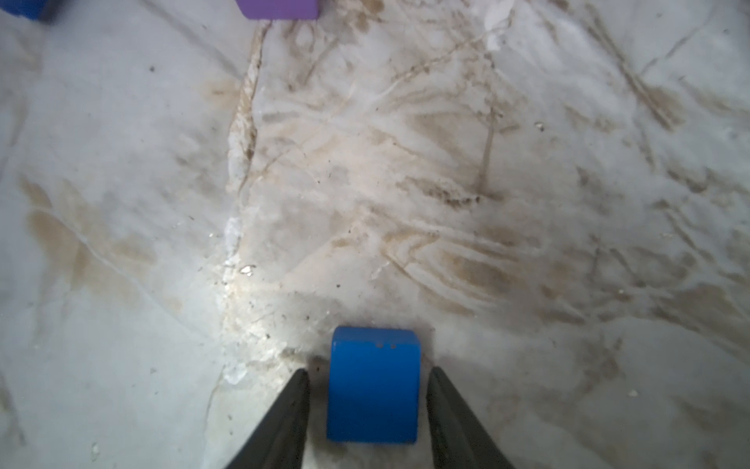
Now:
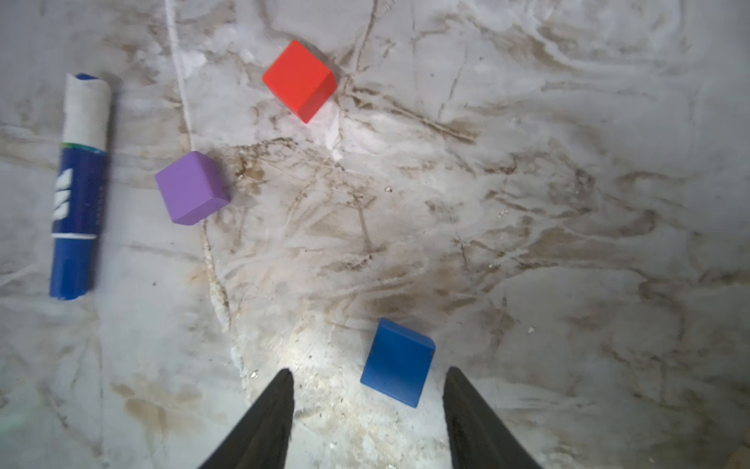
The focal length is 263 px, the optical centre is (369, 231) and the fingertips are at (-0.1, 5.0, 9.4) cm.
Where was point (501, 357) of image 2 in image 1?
[583, 408]
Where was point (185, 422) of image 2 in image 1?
[115, 285]
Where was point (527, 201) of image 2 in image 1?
[700, 236]
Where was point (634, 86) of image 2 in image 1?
out of view
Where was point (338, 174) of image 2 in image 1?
[483, 68]
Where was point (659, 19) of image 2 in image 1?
out of view
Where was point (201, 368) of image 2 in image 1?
[172, 223]
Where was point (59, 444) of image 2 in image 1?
out of view
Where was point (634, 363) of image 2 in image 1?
out of view
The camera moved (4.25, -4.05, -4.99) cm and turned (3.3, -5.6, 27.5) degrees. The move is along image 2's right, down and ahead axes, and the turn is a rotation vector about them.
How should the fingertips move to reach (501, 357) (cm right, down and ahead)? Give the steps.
Match in image 1: (583, 408)
Lens distortion: small
Without the rotation = (583, 408) rotated by (-3.3, 5.6, -27.5) degrees = (709, 306)
Parallax in x = 709 − 501 = 208 px
Pixels from centre = 709 − 369 = 340 px
Depth = (focal length × move right − pixels from centre × move ahead) / parallax = (263 × 4.25 − 340 × (-4.99)) / 208 = (1117.75 − (-1696.6)) / 208 = 2814.35 / 208 = 13.5 cm
Right of the camera ≈ 6.8 cm
Down from the camera ≈ 6.1 cm
Offset = (right, down, depth) − fingertips = (6.8, 6.1, 13.5) − (-0.1, 5.0, 9.4) = (6.9, 1.1, 4.1) cm
Would closing now pinch that exact spot? no
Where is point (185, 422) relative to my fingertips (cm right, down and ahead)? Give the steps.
Match in image 1: (115, 285)
Lens distortion: small, but non-square pixels can throw off triangulation
Estimated depth ≈ 15.4 cm
Right of the camera ≈ -10.8 cm
Down from the camera ≈ 10.5 cm
Offset = (right, down, depth) − fingertips = (-10.8, 10.5, 15.4) − (-0.1, 5.0, 9.4) = (-10.7, 5.5, 6.0) cm
Would closing now pinch that exact spot? no
